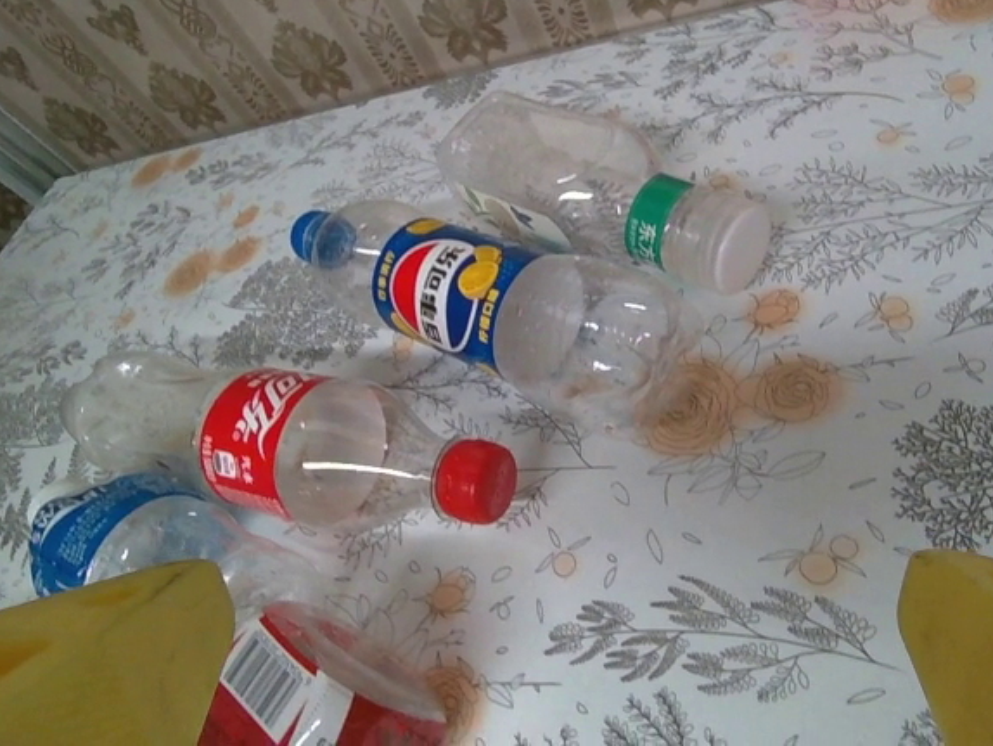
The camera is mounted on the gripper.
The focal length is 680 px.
**Question:** how much distance between gripper fingers and the red-capped Coca-Cola bottle seen at (312,450)
**Answer:** Around 19 centimeters

**Question:** Estimate the straight-line distance from the gripper tips to the green label.
**Answer:** Around 20 centimeters

**Question:** Give the along-axis distance from the fingertip plane to the white cap seen at (73,485).
**Answer:** Around 18 centimeters

